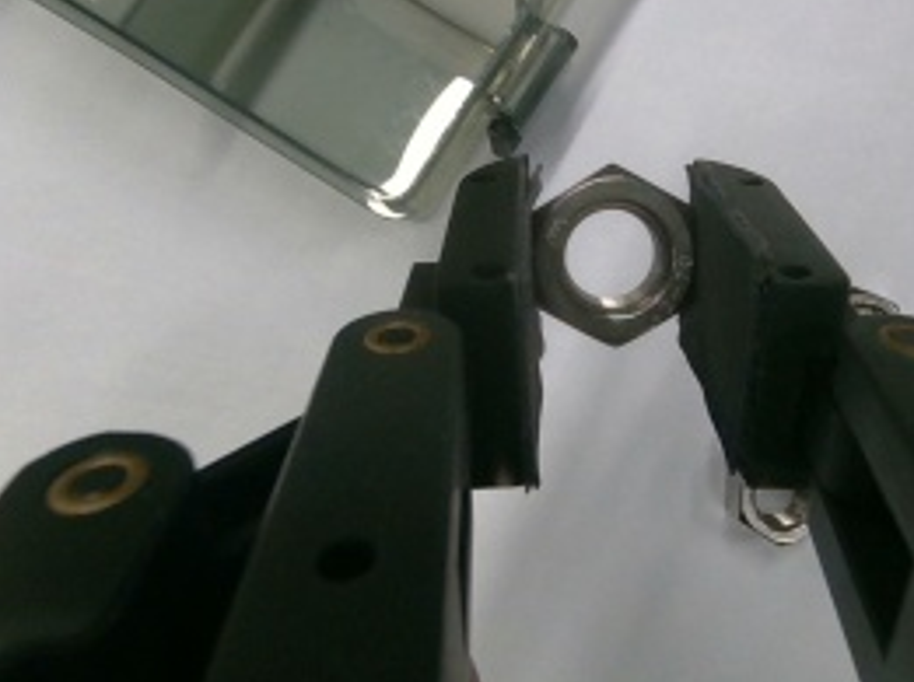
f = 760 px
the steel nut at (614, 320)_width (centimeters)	2.2
